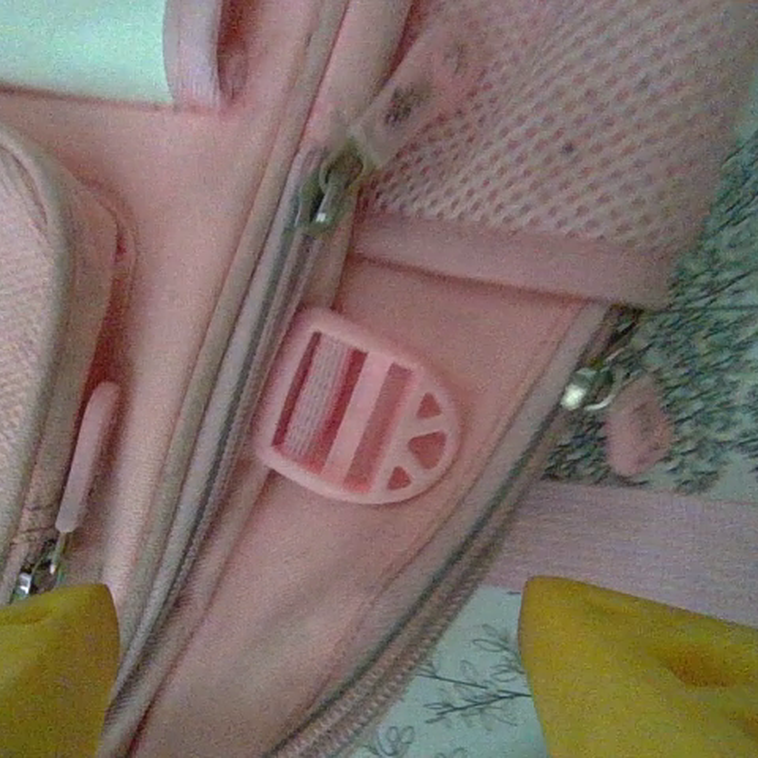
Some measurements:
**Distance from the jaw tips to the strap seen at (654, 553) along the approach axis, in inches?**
1.3

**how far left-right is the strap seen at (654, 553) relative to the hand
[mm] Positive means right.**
73

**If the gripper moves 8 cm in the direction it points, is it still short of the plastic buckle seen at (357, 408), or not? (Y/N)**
N

